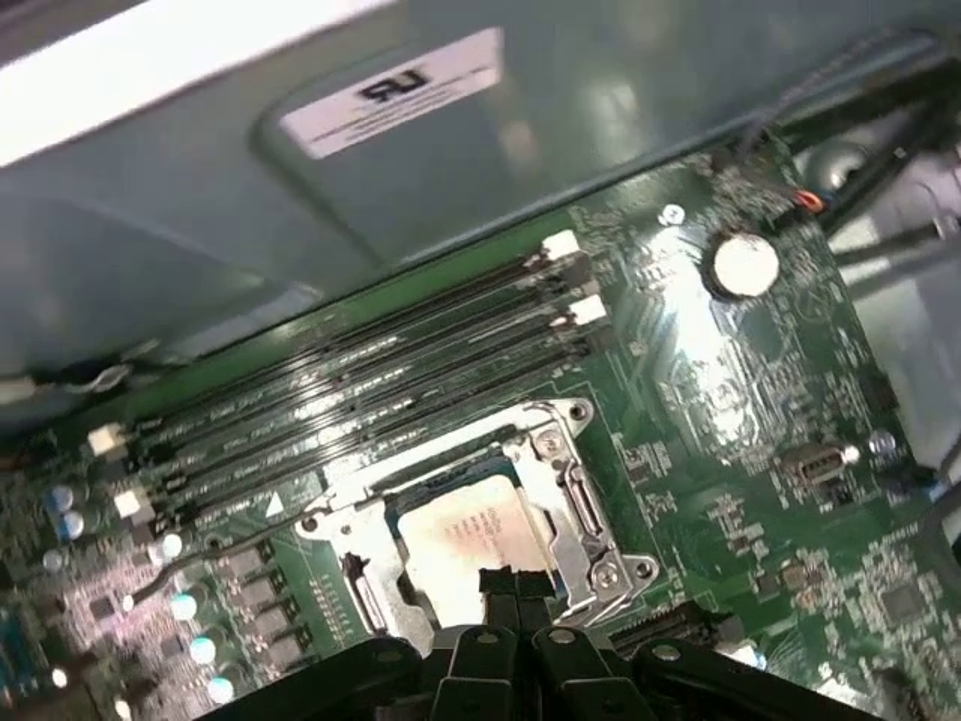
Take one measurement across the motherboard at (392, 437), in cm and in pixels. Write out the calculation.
Physical size ≈ 29.2 cm
Edges: (30, 437), (903, 437)
Apparent size = 903 - 30 = 873 px
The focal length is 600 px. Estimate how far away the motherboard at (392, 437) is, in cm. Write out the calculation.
Distance from the camera = focal length · physical size / apparent size = 600 · 29.2 / 873 = 20.1 cm
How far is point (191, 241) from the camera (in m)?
0.106
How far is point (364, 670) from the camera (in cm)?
10.2
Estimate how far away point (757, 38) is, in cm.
12.2
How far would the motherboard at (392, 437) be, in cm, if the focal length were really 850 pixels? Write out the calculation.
Distance from the camera = focal length · physical size / apparent size = 850 · 29.2 / 873 = 28.4 cm
